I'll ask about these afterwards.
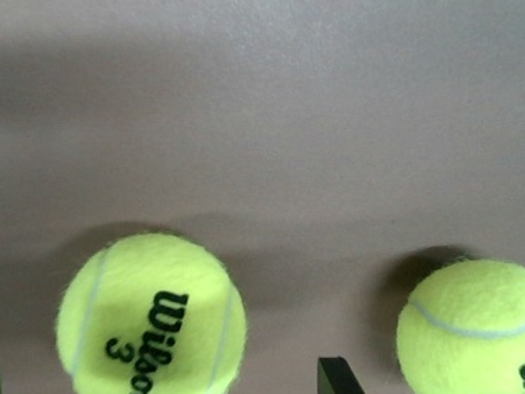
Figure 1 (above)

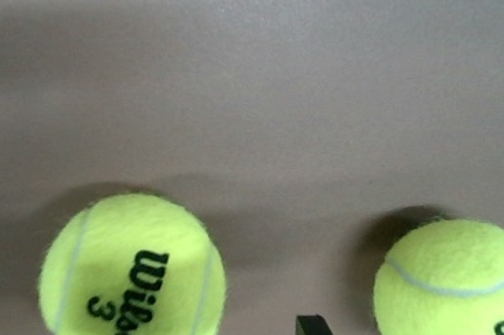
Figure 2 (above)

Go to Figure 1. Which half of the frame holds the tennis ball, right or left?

Left.

